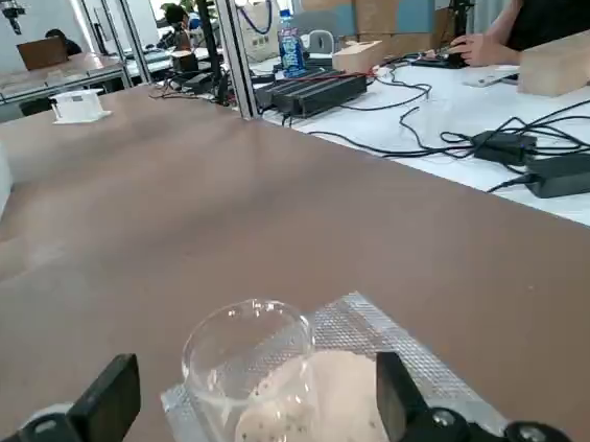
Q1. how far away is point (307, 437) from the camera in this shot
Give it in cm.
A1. 17.0 centimetres

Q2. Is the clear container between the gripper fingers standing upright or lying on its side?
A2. It is standing upright.

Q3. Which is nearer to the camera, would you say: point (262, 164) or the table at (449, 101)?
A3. point (262, 164)

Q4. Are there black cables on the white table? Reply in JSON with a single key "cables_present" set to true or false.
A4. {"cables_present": true}

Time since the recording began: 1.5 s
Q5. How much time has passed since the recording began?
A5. 1.5 seconds have passed since the recording began.

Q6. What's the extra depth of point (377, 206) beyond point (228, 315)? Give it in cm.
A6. 36.9 centimetres

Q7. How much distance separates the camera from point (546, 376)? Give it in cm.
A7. 31.7 centimetres

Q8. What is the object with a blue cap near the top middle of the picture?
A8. A plastic water bottle

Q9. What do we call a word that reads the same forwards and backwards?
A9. A word that reads the same forwards and backwards is called a palindrome.

